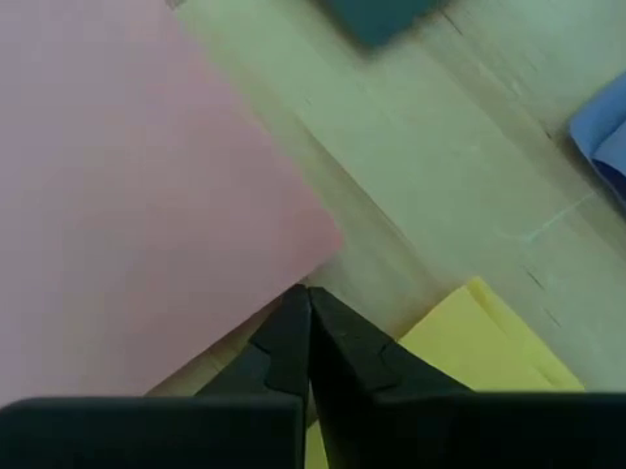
Question: Given 15 centimetres, is pixel 273,136 nearer the camera than that?
Answer: yes

Question: Which one's nearer, pixel 474,87 or pixel 157,121? Tell me briefly.
Answer: Pixel 157,121, it seems.

Question: What is the distance between the camera and pixel 211,116? Tell me briefly.
Answer: It's 11.0 centimetres away.

Question: How far is pixel 273,136 away from pixel 474,87? Tell me briefly.
Answer: About 6.0 centimetres.

Question: Pixel 371,310 vs pixel 134,450: is the first one farther from the camera?
Answer: yes

Question: Could you estimate how far pixel 248,151 is from the camera? Tell me briefly.
Answer: The depth is 11.0 centimetres.

